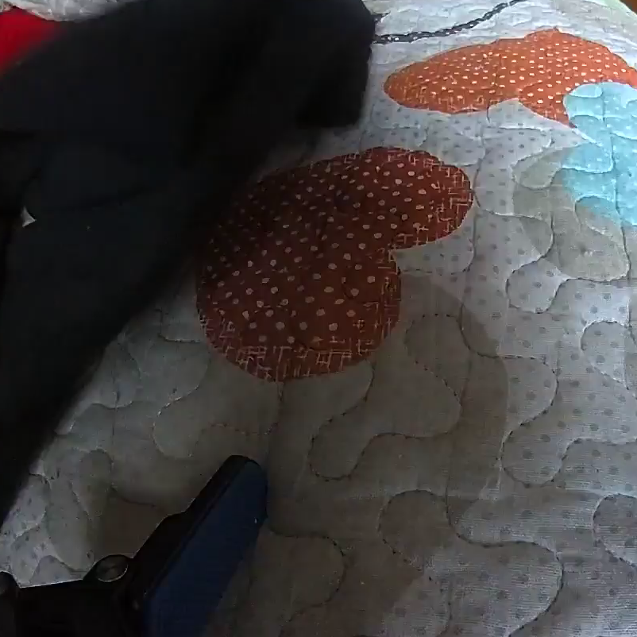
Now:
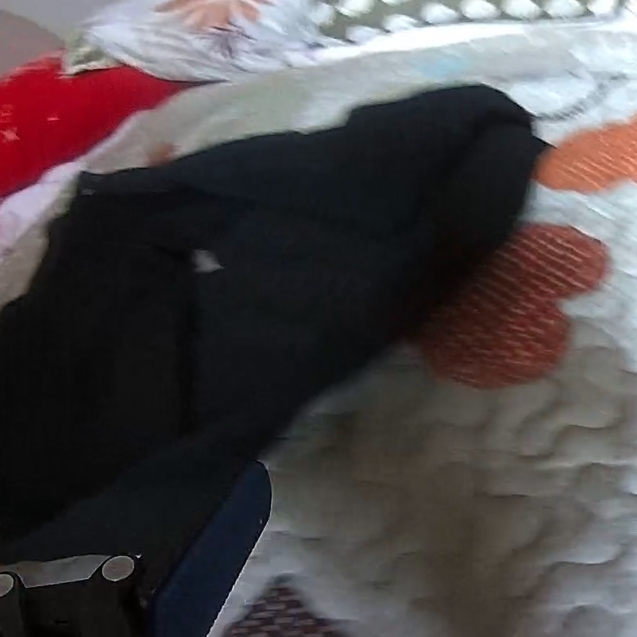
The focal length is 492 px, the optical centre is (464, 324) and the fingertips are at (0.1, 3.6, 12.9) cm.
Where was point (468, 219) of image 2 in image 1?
[261, 129]
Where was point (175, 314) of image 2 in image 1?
out of view
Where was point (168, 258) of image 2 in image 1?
out of view
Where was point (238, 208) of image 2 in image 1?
[50, 148]
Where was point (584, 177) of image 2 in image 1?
[456, 95]
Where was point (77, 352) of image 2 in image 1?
out of view
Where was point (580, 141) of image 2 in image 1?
[459, 58]
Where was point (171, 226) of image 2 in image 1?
out of view
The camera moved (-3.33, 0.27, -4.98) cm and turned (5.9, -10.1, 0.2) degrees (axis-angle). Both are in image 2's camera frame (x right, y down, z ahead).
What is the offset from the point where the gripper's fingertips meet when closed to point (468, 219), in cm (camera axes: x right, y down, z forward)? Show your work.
In image 1: (261, 129)
Lens distortion: too large to triangulate
Estimated depth: about 17.5 cm
Right of the camera = (x - centre x) * depth / focal length = (468 - 464) * 17.5 / 492 = 0.1 cm
Down from the camera = (y - centre y) * depth / focal length = (219 - 324) * 17.5 / 492 = -3.7 cm
From the fingertips = (right, down, depth) - fingertips = (0.1, -3.7, 17.5) - (0.1, 3.6, 12.9) = (0.0, -7.3, 4.6) cm
Between the fingers? no
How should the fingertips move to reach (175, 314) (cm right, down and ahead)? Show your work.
In image 1: out of view, so can't triangulate
Estimated depth: about 21.3 cm
Right of the camera: about -14.3 cm
Down from the camera: about -0.5 cm
From the fingertips = (right, down, depth) - fingertips = (-14.3, -0.5, 21.3) - (0.1, 3.6, 12.9) = (-14.4, -4.1, 8.4) cm
Between the fingers? no
